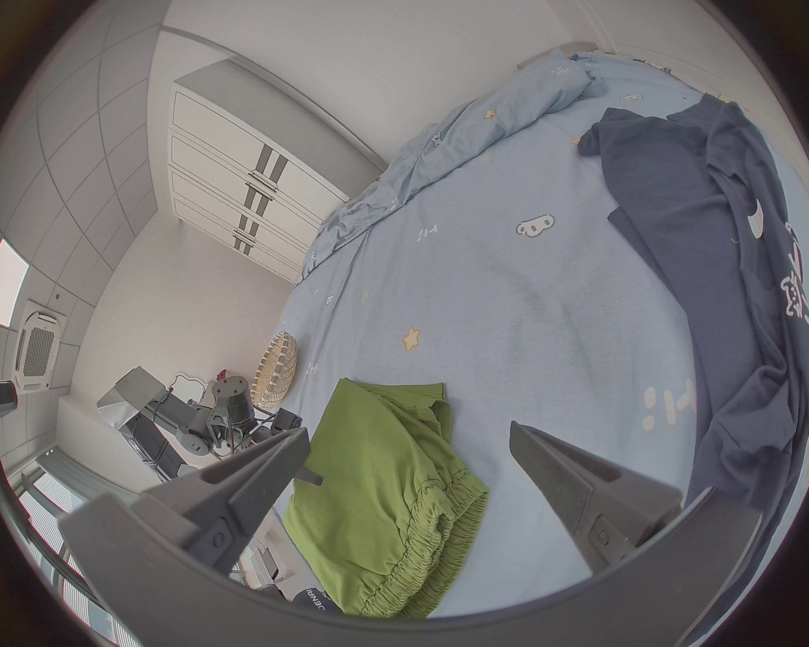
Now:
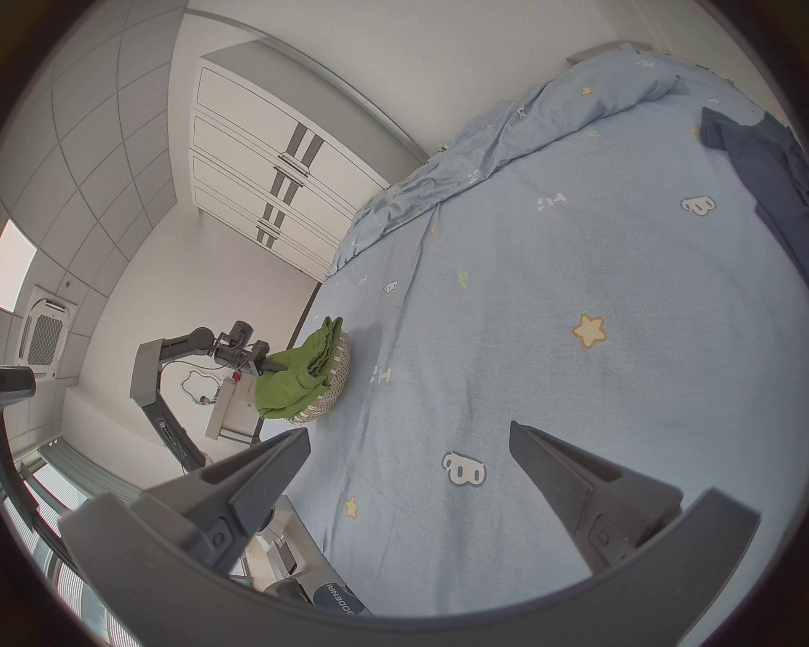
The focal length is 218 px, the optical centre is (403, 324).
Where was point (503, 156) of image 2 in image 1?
[415, 185]
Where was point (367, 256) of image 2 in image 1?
[322, 269]
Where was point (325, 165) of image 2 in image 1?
[291, 181]
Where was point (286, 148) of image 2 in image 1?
[255, 166]
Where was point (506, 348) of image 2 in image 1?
[371, 349]
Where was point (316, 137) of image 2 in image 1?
[281, 157]
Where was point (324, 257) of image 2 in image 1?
[296, 262]
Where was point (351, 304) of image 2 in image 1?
[306, 312]
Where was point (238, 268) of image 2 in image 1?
[218, 275]
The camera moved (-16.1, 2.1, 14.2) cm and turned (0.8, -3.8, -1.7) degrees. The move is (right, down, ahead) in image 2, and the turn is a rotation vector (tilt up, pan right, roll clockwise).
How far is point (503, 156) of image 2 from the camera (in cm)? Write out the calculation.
In image 1: (415, 185)
Lens distortion: too large to triangulate
Depth by eye ≈ 42.4 cm
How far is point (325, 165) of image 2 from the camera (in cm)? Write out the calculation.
In image 1: (291, 181)
Lens distortion: too large to triangulate
Depth by eye ≈ 110.7 cm
